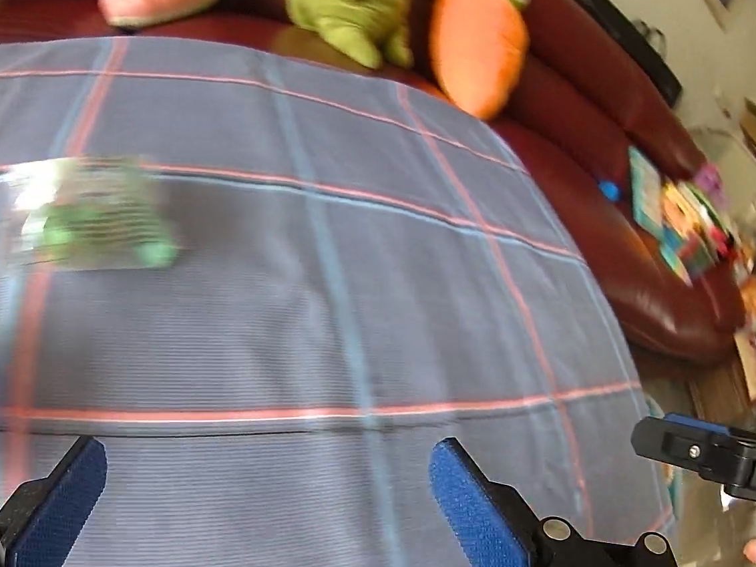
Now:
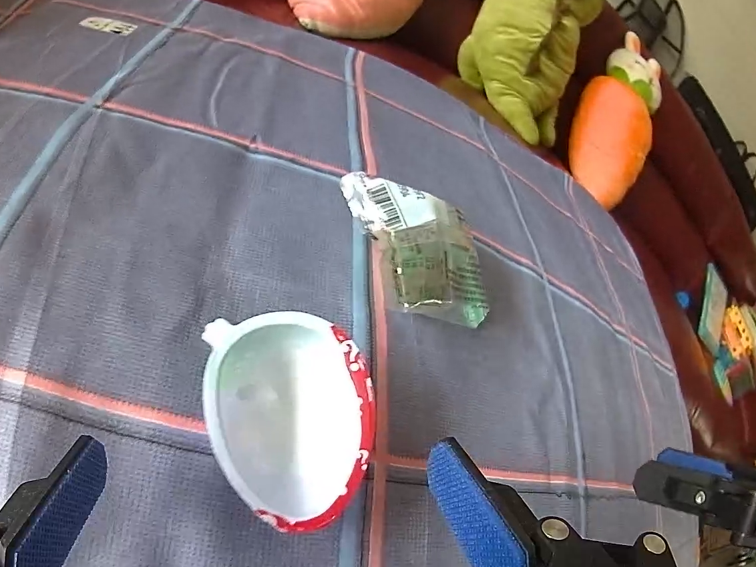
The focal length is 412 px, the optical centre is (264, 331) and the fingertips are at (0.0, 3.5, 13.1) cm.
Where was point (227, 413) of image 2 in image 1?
out of view
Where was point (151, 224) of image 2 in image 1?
out of view
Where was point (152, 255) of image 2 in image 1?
out of view
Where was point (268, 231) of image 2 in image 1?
out of view
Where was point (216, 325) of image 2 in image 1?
out of view
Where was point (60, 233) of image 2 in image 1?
out of view
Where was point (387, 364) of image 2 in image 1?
[39, 327]
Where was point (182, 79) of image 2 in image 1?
out of view
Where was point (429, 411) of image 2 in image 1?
[78, 364]
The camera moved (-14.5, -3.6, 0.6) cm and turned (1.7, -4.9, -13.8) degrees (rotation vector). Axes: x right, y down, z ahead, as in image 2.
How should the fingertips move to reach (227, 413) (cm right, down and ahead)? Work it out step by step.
In image 1: out of view, so can't triangulate
Estimated depth ≈ 13.6 cm
Right of the camera = (x - centre x) × depth / focal length = (227 - 264) × 13.6 / 412 = -1.2 cm
Down from the camera = (y - centre y) × depth / focal length = (413 - 331) × 13.6 / 412 = 2.7 cm
Offset = (right, down, depth) - fingertips = (-1.2, 2.7, 13.6) - (0.0, 3.5, 13.1) = (-1.2, -0.8, 0.5) cm
Between the fingers? maybe
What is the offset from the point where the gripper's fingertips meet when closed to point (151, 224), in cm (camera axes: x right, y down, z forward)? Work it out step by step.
In image 1: out of view, so can't triangulate
Estimated depth ≈ 17.4 cm
Right of the camera ≈ -5.0 cm
Down from the camera ≈ -4.8 cm
Offset = (right, down, depth) - fingertips = (-5.0, -4.8, 17.4) - (0.0, 3.5, 13.1) = (-5.0, -8.3, 4.3) cm
Between the fingers? no
